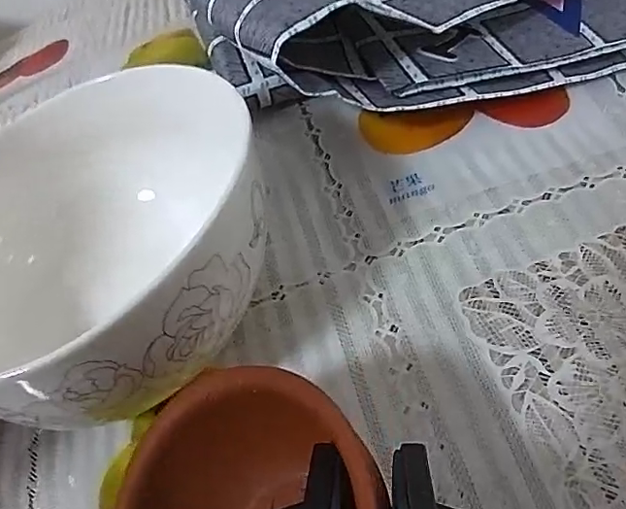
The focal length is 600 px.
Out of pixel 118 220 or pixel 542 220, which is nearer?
pixel 542 220

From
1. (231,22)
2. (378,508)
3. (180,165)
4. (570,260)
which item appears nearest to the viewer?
(378,508)

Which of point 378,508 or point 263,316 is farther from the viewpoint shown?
point 263,316

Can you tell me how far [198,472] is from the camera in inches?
5.02

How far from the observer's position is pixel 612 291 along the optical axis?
0.155 meters

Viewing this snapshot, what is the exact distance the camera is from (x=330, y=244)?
198mm

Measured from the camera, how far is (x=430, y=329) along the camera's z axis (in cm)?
16.5

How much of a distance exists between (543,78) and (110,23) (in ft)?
1.068

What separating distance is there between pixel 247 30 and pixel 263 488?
0.153m

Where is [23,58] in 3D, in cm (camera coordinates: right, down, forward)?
(-23.1, -15.8, 41.8)

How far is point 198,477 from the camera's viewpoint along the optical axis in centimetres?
12.7

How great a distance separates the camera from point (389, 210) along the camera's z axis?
201mm

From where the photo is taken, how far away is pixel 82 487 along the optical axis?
160mm

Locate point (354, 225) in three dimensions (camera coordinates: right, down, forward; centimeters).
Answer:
(1.4, -1.0, 20.1)

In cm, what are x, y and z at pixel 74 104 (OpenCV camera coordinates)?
(-8.6, -5.5, 19.9)

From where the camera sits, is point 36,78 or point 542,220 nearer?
point 542,220

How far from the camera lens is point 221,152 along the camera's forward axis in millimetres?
167

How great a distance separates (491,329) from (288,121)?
0.426ft

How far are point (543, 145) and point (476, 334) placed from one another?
0.275 feet

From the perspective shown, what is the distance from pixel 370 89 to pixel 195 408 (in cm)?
13.4

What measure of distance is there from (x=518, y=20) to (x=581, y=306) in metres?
0.135

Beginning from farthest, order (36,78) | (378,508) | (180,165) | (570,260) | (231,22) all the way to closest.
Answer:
1. (36,78)
2. (231,22)
3. (180,165)
4. (570,260)
5. (378,508)

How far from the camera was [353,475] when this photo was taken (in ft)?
0.325
